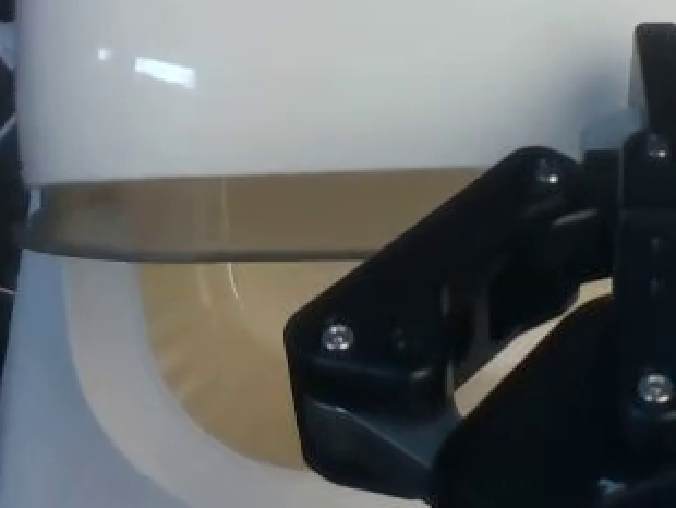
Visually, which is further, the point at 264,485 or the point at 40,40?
the point at 264,485

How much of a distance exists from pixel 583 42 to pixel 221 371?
0.808ft

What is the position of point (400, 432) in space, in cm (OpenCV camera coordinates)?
(0.8, 2.2, 16.3)

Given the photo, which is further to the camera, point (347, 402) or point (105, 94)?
point (105, 94)

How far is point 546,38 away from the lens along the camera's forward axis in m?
0.284

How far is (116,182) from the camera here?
299mm

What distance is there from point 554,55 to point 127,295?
0.633 ft

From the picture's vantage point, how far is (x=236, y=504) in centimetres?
42.6

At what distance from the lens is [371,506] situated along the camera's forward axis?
42.0 centimetres

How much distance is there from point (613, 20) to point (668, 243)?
0.138 m

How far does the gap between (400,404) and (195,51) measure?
6.03 inches

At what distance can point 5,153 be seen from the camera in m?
1.430

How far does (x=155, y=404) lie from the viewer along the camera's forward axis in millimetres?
429

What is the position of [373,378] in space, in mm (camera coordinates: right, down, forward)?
(4, 15, 159)

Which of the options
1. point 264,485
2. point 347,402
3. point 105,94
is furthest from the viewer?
point 264,485

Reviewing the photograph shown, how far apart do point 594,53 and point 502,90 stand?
0.022m

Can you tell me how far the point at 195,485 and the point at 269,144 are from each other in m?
0.171

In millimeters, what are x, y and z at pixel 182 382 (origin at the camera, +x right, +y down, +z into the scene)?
(-51, 43, 445)

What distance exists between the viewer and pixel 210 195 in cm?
29.3

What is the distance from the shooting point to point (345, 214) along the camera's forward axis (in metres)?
0.288

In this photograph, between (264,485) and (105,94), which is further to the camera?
(264,485)

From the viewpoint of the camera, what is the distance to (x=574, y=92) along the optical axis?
0.931ft

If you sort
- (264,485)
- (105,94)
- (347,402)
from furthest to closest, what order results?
(264,485) → (105,94) → (347,402)
